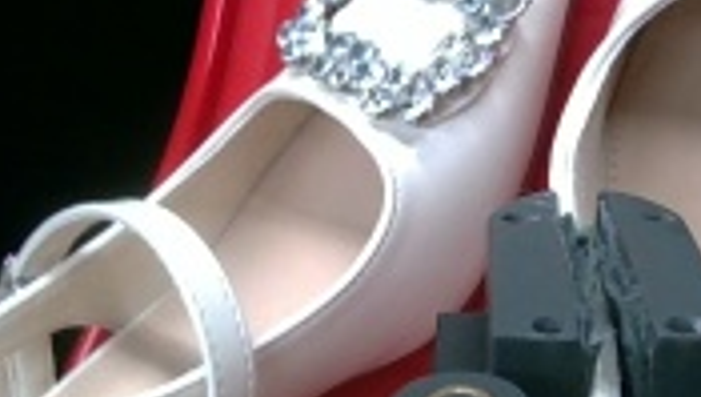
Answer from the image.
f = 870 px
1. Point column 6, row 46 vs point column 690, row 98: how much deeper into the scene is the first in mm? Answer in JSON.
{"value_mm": 999}
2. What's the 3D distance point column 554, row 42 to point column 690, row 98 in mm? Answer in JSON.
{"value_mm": 34}
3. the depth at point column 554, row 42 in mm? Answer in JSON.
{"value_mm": 187}
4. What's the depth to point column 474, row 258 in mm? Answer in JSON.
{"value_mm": 186}
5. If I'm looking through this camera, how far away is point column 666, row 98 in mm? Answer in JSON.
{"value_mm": 170}
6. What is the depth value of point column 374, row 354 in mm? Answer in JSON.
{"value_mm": 188}
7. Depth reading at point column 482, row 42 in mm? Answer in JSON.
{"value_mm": 174}
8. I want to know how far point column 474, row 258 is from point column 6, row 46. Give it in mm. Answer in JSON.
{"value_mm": 1092}
